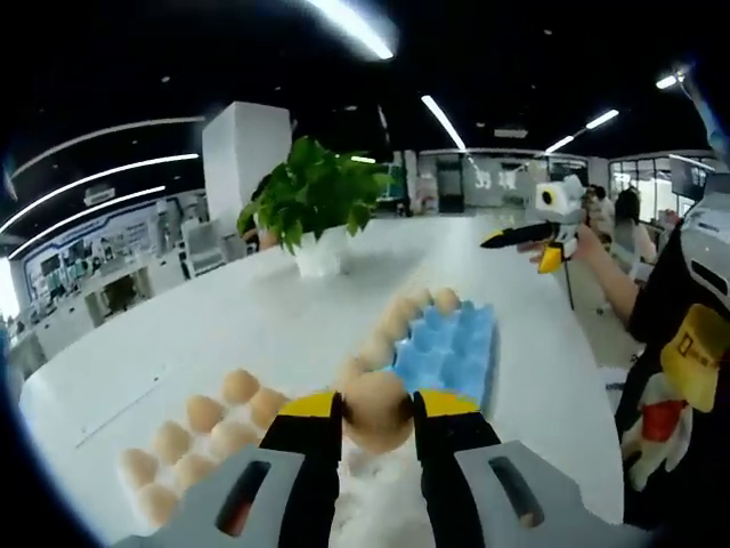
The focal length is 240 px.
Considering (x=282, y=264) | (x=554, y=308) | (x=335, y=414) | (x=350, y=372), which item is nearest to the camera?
(x=335, y=414)

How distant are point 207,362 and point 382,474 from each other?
10.93 inches

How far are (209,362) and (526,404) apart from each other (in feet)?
1.252

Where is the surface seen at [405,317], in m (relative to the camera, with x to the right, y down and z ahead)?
(0.035, 0.042, 0.256)

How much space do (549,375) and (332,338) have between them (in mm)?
266

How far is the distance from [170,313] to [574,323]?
2.473 ft

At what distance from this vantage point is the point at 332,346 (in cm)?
28.9

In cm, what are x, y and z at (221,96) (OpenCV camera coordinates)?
(-214.1, -257.4, 218.1)

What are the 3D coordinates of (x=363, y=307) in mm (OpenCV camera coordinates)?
(-15, 44, 365)

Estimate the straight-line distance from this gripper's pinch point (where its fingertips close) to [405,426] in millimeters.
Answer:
36

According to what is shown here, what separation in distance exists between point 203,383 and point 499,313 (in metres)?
0.408

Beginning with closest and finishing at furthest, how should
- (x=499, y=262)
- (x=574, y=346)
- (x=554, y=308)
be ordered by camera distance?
(x=574, y=346) → (x=554, y=308) → (x=499, y=262)

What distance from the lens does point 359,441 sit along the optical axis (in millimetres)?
100

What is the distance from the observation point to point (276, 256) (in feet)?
2.126

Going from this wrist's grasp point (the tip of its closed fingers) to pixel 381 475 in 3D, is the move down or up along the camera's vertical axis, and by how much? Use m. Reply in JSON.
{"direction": "down", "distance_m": 0.075}

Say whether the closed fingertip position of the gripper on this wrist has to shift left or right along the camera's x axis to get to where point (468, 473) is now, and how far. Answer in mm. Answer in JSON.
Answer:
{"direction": "right", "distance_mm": 27}

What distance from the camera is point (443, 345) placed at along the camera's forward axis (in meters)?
0.228

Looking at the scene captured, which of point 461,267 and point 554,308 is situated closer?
point 554,308

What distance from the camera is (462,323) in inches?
9.83

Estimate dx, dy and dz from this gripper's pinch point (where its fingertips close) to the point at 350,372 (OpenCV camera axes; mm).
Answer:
(-16, 29, 69)

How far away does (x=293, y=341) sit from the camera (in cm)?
30.2

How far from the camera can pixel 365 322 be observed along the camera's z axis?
12.94 inches

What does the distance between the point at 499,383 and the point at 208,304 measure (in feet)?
1.721

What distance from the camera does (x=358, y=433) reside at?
0.325 ft

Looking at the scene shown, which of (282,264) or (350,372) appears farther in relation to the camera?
(282,264)

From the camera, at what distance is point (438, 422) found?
0.249 ft
